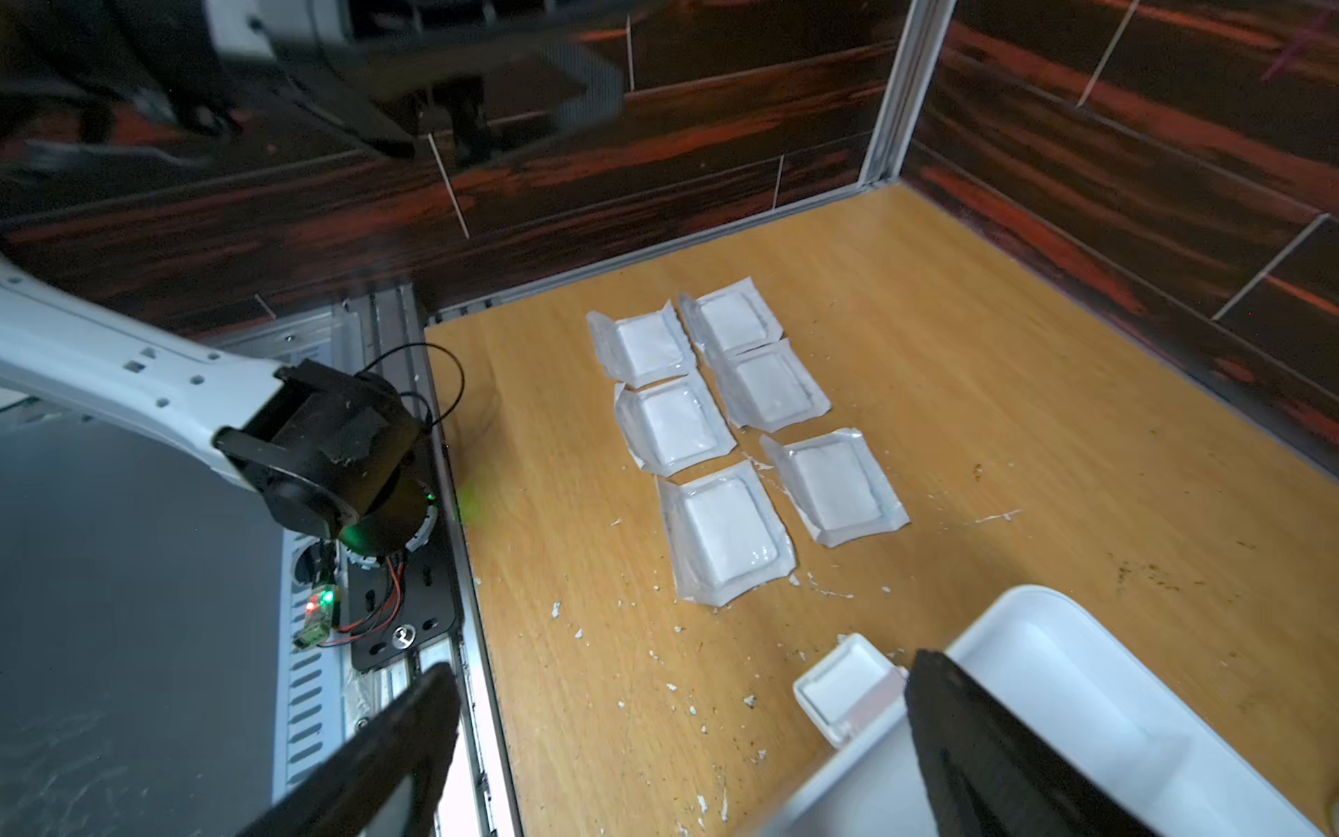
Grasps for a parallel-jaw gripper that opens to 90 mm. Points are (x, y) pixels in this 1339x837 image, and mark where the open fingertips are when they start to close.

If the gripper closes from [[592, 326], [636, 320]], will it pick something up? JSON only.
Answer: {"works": false, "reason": "slips"}

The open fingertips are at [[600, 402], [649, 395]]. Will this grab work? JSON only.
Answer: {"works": true}

